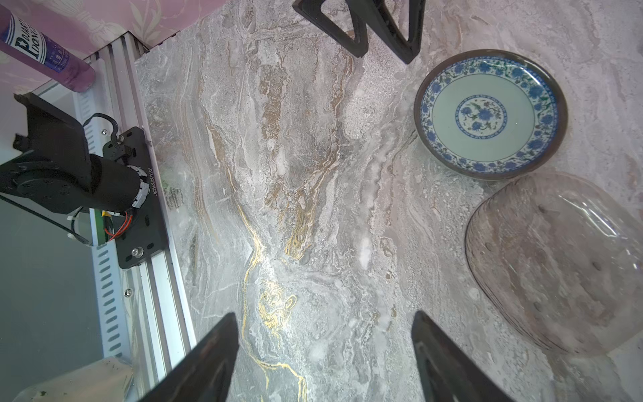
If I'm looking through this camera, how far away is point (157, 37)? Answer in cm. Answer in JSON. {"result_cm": 45.7}
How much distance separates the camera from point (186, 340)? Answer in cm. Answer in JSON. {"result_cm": 27.6}
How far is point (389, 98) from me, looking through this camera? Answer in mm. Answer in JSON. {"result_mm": 296}
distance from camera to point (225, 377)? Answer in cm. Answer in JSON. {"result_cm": 8.3}
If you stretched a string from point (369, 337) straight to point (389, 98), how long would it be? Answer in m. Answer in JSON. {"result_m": 0.269}
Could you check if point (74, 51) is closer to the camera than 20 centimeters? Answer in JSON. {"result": false}
